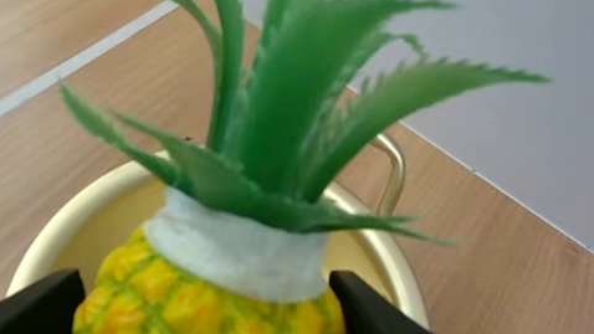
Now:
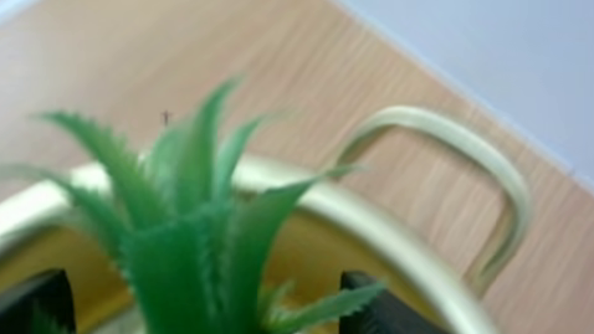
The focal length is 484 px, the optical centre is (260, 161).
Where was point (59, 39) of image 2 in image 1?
[109, 86]
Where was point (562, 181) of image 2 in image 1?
[466, 176]
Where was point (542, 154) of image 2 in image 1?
[452, 158]
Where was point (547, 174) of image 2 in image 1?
[456, 171]
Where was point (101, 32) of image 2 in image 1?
[139, 81]
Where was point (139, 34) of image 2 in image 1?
[166, 82]
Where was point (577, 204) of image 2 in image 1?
[477, 191]
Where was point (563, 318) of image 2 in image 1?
[465, 264]
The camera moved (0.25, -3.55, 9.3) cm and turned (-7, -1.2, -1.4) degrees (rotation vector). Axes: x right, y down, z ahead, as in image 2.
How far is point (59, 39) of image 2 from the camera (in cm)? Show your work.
Same point in image 1: (109, 86)
Lens distortion: small
Corrected for the turn = (109, 86) rotated by (7, 1.2, 1.4) degrees = (119, 21)
Disparity in x = 119 − 59 = 60 px
Pixels from centre = 119 − 260 = -141 px
Depth = (focal length × move right − pixels from centre × move ahead) / disparity = (484 × 0.25 − (-141) × 9.3) / 60 = (121 − (-1311.3)) / 60 = 1432.3 / 60 = 23.9 cm
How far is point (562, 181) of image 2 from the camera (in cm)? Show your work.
Same point in image 1: (466, 176)
Lens distortion: small
Corrected for the turn = (466, 176) rotated by (7, 1.2, 1.4) degrees = (479, 122)
Disparity in x = 479 − 562 = -83 px
Pixels from centre = 479 − 260 = 219 px
Depth = (focal length × move right − pixels from centre × move ahead) / disparity = (484 × 0.25 − 219 × 9.3) / (-83) = (121 − 2036.7) / (-83) = -1915.7 / (-83) = 23.1 cm
